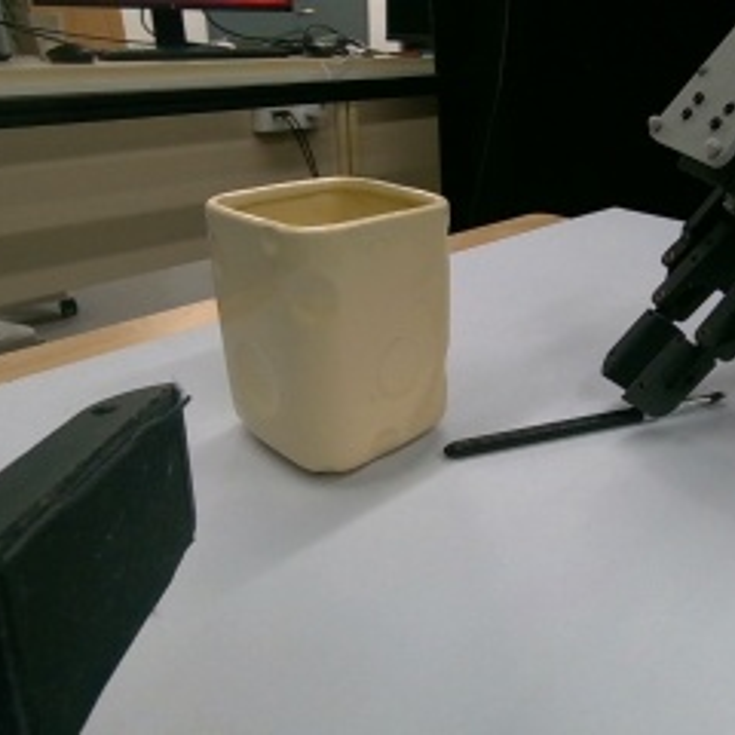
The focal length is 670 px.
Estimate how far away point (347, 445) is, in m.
0.276
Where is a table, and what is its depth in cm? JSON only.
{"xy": [473, 610], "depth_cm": 22.0}
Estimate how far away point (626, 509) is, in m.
0.266
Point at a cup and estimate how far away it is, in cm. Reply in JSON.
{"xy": [332, 320], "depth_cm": 24.6}
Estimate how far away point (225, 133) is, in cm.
147.2
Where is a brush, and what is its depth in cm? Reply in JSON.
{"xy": [549, 433], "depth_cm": 31.1}
